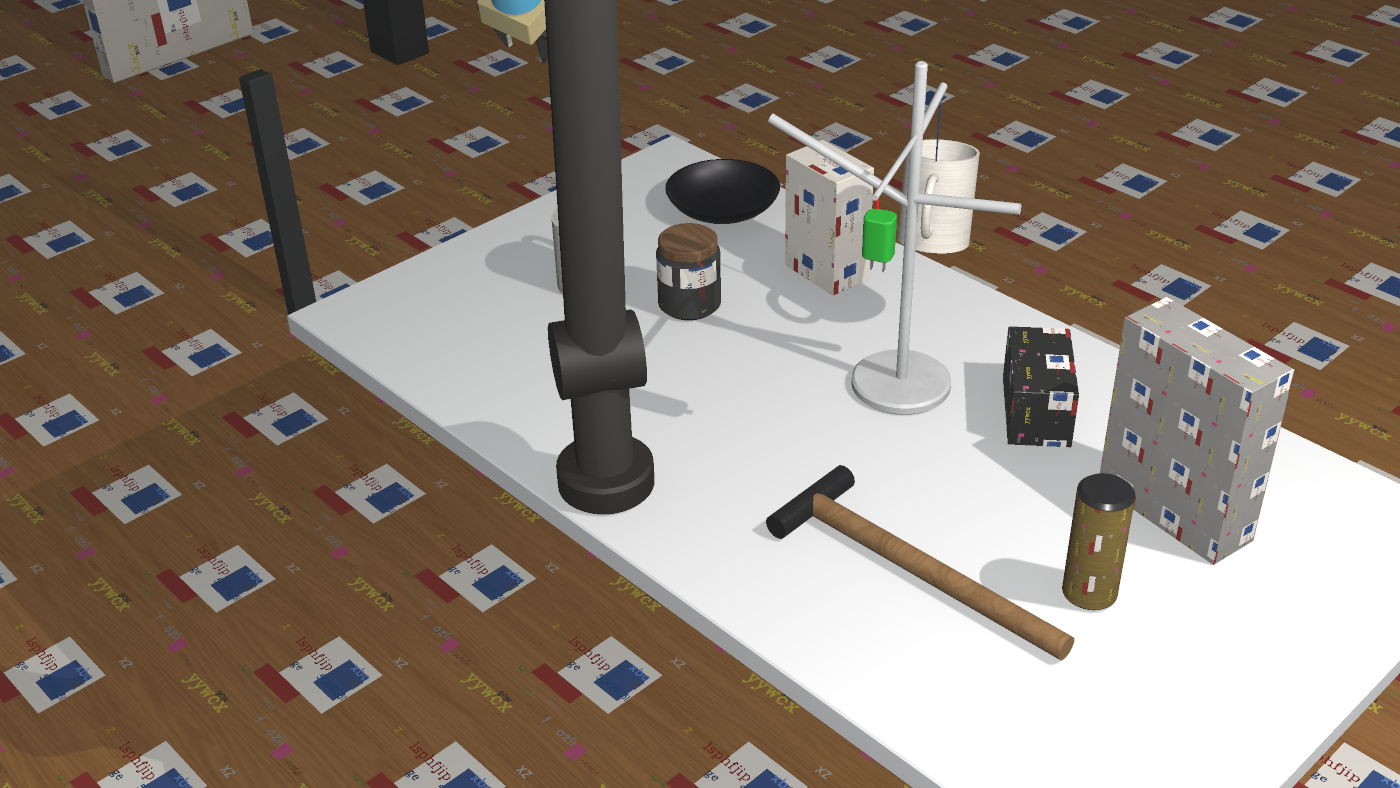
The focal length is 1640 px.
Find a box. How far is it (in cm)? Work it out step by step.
Pixel: (1040, 387)
Edges: (1003, 385), (1077, 388)
Size in the image = √((1077 - 1003)² + (388 - 385)²) = 74 px
Physical size ≈ 7.7 cm
Depth = focal length · physical size / size in the image = 1640 · 7.7 / 74 = 170.6 cm
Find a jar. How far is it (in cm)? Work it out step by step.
Pixel: (688, 271)
Edges: (688, 223), (688, 319)
Size in the image = 319 - 223 = 96 px
Physical size ≈ 11.5 cm
Depth = focal length · physical size / size in the image = 1640 · 11.5 / 96 = 196.5 cm
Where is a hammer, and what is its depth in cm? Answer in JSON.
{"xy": [912, 560], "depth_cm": 160.7}
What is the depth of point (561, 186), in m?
1.477
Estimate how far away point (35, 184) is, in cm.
360.0
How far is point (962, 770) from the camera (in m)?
1.424
